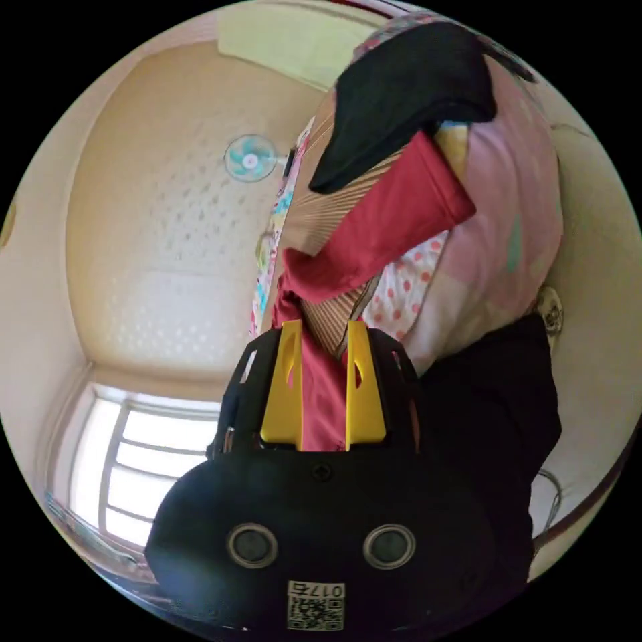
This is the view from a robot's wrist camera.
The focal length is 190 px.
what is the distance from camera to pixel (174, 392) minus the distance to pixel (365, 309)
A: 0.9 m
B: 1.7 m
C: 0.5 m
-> B
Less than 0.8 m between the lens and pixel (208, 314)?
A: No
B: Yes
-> A
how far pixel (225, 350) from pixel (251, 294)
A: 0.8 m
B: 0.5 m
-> A
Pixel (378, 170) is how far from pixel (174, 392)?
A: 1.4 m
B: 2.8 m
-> B
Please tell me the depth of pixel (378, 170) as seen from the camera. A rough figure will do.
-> 0.2 m
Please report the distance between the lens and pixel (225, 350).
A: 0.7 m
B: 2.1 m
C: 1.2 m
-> B
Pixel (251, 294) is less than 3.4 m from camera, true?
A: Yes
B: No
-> A
